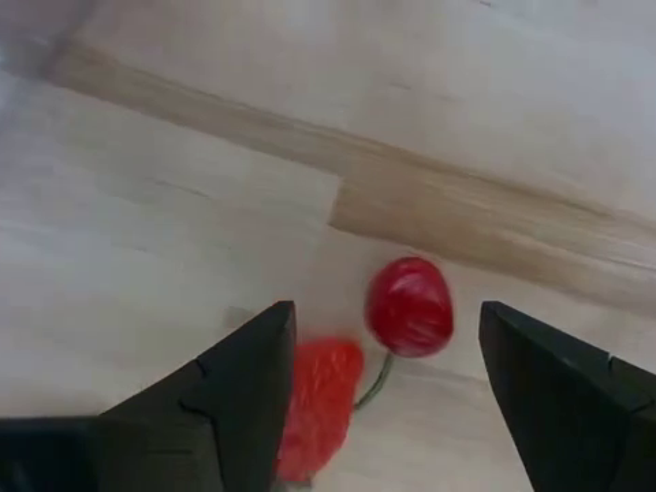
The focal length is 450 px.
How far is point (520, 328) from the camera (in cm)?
8.9
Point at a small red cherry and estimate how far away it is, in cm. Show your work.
Pixel: (410, 304)
Endpoints: (369, 332), (450, 339)
Size in the image = sqrt((450 - 369)^2 + (339 - 332)^2) = 81 px
Actual size ≈ 2.0 cm
Distance from the camera = focal length * actual size / size in the image = 450 * 2.0 / 81 = 11.1 cm
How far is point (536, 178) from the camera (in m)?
0.11
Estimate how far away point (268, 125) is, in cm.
11.1
